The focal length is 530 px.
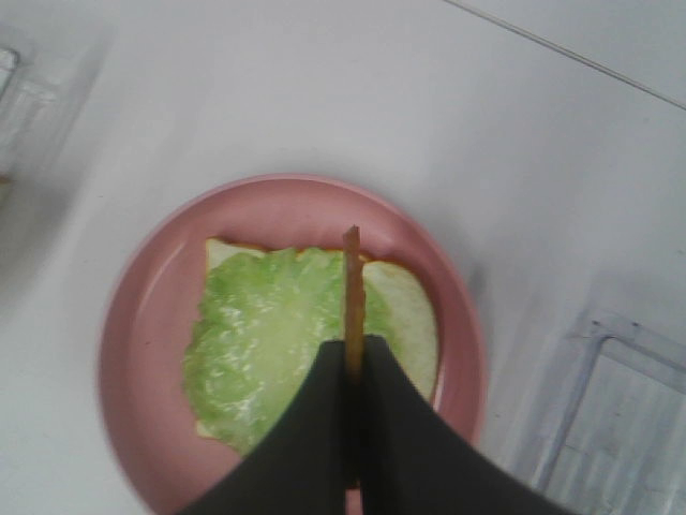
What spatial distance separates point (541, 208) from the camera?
329 mm

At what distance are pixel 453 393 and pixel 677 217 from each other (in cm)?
17.6

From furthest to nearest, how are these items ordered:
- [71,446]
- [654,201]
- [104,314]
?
[654,201] → [71,446] → [104,314]

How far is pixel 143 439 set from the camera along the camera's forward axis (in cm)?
29.2

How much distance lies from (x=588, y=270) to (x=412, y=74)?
0.161m

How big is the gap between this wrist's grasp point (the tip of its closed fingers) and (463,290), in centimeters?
18.1

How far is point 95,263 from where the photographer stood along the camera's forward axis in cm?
31.5

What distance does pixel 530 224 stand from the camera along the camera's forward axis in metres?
0.328

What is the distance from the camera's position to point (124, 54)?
32.7 cm

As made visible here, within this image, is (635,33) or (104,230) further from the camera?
(635,33)

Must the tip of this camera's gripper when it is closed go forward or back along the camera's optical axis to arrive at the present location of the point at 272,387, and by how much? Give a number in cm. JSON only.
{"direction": "forward", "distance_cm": 16.6}

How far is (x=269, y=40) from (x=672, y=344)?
0.303 m

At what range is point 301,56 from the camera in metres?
0.332

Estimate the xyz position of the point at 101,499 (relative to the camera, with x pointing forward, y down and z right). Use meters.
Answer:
(0.304, 0.146, -0.136)

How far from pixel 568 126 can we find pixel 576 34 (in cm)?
5.9

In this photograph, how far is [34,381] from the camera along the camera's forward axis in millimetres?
308

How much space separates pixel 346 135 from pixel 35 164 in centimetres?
18.4

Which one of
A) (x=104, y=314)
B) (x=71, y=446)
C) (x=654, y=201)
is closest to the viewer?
(x=104, y=314)

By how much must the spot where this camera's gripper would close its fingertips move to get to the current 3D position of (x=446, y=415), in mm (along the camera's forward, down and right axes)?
(182, 68, 58)

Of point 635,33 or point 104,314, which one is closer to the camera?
point 104,314

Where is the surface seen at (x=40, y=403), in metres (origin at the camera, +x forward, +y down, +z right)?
(0.307, 0.094, -0.172)

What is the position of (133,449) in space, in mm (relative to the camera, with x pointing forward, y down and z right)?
(285, 111, -110)

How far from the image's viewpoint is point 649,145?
33.5 centimetres

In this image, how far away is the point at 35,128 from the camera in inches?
12.57

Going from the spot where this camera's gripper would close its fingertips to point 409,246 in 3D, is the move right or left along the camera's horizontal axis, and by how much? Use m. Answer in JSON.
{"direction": "right", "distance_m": 0.038}

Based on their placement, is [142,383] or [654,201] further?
[654,201]

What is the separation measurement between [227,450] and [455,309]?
15.1 centimetres
